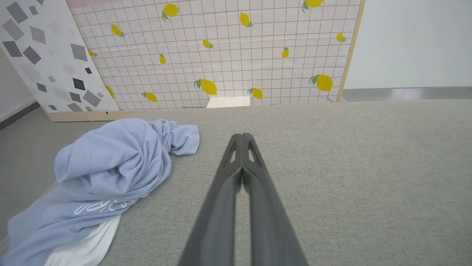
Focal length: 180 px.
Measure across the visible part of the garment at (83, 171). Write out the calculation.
True size: about 10.5 cm
Edge pixels: (66, 146), (113, 215)
Size in the image = sqrt((113 - 66)^2 + (215 - 146)^2) = 83 px
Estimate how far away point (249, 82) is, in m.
0.92
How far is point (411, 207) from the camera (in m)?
0.21
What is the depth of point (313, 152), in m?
0.29
